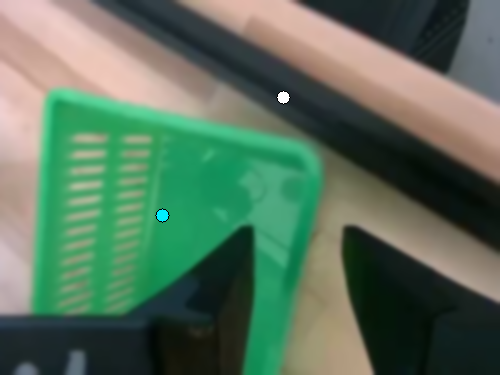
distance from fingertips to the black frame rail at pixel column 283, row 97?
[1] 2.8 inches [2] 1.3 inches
1

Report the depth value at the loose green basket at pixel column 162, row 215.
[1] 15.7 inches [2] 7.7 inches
2

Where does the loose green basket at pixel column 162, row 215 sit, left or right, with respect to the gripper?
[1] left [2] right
1

